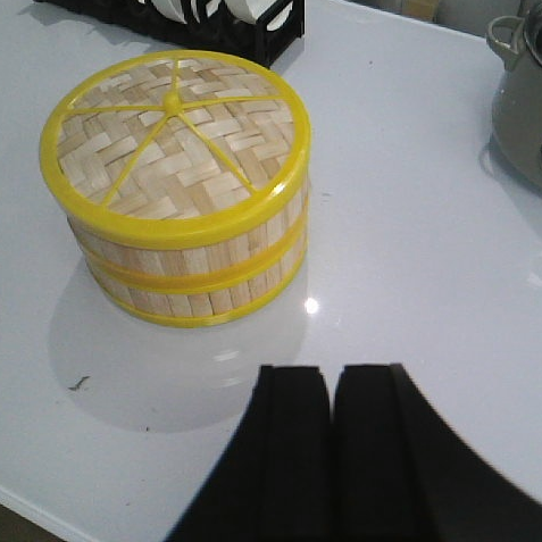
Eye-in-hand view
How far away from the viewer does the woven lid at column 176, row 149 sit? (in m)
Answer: 0.438 meters
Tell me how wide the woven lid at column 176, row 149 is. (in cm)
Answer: 21.3 centimeters
